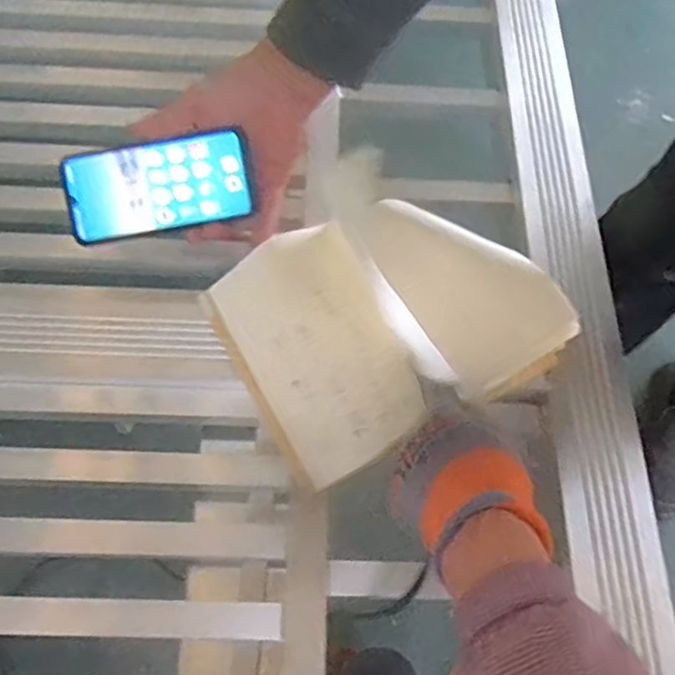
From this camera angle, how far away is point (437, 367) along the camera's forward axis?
46.2 centimetres

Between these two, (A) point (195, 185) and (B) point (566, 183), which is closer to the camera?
(A) point (195, 185)

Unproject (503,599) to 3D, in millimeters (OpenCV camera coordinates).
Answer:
(79, 124, 307)

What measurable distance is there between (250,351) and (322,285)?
0.250ft

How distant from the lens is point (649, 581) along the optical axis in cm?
46.9

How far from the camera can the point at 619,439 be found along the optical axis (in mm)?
518

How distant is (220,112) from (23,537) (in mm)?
374

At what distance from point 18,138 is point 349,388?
45.6cm

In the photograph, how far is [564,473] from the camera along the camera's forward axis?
0.509 metres

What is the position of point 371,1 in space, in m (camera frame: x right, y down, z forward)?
(0.024, -0.235, 0.452)

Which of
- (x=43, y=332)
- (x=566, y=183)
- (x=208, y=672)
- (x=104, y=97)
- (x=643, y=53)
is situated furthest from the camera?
(x=643, y=53)

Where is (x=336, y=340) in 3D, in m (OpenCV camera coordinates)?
(-0.001, 0.002, 0.500)

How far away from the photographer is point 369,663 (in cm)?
82.3

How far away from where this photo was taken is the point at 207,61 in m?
0.694

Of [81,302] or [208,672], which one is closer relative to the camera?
[208,672]

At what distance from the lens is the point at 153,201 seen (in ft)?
1.754

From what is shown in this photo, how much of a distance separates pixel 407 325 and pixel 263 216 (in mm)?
161

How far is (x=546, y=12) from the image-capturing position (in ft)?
2.361

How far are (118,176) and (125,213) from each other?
1.18 inches

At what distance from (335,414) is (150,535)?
0.183 m

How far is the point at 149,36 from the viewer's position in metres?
0.727

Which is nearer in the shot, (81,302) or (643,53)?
(81,302)

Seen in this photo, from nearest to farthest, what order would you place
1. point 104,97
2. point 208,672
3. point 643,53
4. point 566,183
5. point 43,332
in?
point 208,672 < point 43,332 < point 566,183 < point 104,97 < point 643,53
